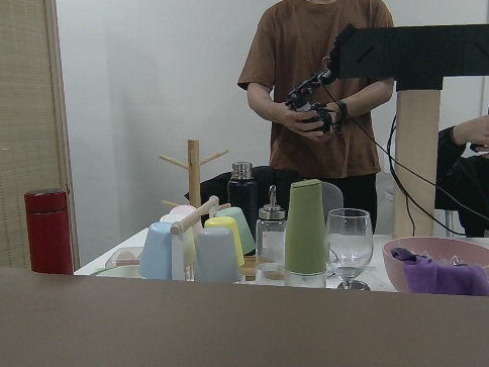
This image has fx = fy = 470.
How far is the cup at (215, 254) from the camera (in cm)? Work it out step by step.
True span ≈ 6.3 cm
Opposite edges: (196, 254), (235, 254)
Apparent span = 235 - 196 = 39 px
Depth = focal length · true span / apparent span = 470 · 6.3 / 39 = 75.9 cm
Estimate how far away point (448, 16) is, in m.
2.353
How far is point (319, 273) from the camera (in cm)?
76.8
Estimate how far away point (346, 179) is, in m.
1.654
